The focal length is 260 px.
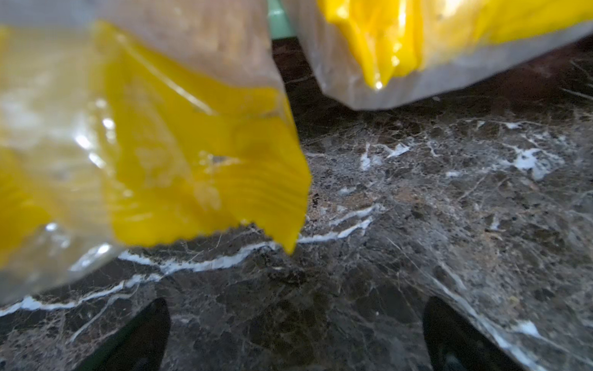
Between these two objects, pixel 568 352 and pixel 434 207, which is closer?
pixel 568 352

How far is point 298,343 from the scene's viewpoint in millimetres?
151

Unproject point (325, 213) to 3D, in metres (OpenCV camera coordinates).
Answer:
(0.021, 0.018, 0.190)

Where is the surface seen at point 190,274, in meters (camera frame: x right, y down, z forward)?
(-0.072, 0.055, 0.179)

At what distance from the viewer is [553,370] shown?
132mm

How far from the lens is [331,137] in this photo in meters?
0.227

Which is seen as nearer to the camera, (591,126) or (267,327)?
(267,327)

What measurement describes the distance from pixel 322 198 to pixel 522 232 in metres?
0.128

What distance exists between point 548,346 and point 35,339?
0.963 ft

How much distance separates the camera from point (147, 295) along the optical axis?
175mm

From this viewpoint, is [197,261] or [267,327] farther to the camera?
[197,261]

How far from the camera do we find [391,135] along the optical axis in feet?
0.722

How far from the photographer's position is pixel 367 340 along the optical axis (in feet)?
0.483

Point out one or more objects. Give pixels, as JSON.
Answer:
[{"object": "yellow-ended pack", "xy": [173, 164]}]

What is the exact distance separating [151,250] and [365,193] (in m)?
0.162

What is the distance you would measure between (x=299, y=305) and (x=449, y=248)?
0.100 meters

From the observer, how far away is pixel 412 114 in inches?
9.04

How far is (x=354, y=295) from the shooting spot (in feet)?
0.523
